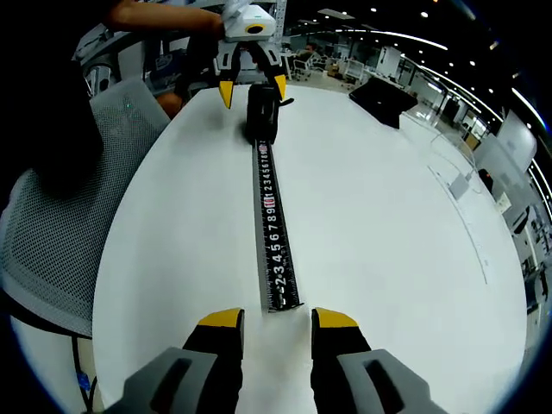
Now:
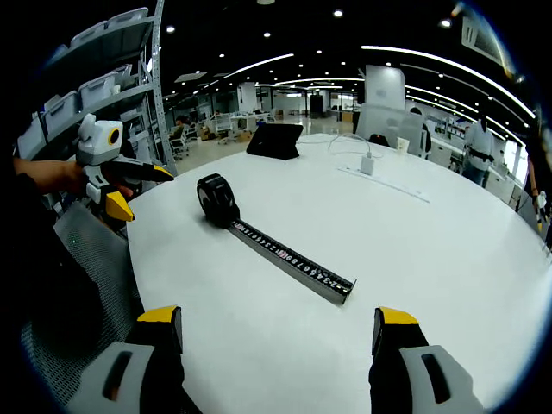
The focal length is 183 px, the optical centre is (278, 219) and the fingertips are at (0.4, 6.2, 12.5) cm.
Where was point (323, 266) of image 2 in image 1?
[291, 253]
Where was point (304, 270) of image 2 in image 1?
[270, 237]
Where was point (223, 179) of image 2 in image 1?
[276, 92]
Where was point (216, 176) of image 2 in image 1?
[273, 86]
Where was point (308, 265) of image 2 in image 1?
[279, 235]
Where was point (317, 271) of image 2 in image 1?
[281, 250]
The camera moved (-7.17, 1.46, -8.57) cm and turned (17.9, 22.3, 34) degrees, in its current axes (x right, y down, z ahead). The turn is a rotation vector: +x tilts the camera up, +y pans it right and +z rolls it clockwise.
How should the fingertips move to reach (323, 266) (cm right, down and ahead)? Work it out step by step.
Same point in image 1: (291, 253)
Lens distortion: small
Corrected for the turn = (291, 253) rotated by (-17.9, -22.3, -34) degrees = (257, 324)
Parallax in x = 257 - 323 = -66 px
Pixels from centre = 257 - 278 = -21 px
Depth = (focal length × move right - pixels from centre × move ahead) / parallax = (183 × (-7.17) - (-21) × (-8.57)) / (-66) = (-1312.11 - 179.97) / (-66) = -1492.08 / (-66) = 22.6 cm
Right of the camera ≈ 5.9 cm
Down from the camera ≈ 6.2 cm
Offset = (right, down, depth) - fingertips = (5.9, 6.2, 22.6) - (0.4, 6.2, 12.5) = (5.5, 0.0, 10.1) cm
Between the fingers? no
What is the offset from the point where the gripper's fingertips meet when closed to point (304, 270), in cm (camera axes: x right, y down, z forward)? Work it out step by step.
Same point in image 1: (270, 237)
Lens distortion: small
Corrected for the turn = (270, 237) rotated by (-17.9, -22.3, -34) degrees = (226, 325)
Parallax in x = 226 - 304 = -78 px
Pixels from centre = 226 - 278 = -52 px
Depth = (focal length × move right - pixels from centre × move ahead) / parallax = (183 × (-7.17) - (-52) × (-8.57)) / (-78) = (-1312.11 - 445.64) / (-78) = -1757.75 / (-78) = 22.5 cm
Right of the camera ≈ 3.4 cm
Down from the camera ≈ 6.5 cm
Offset = (right, down, depth) - fingertips = (3.4, 6.5, 22.5) - (0.4, 6.2, 12.5) = (3.0, 0.3, 10.0) cm
Between the fingers? no
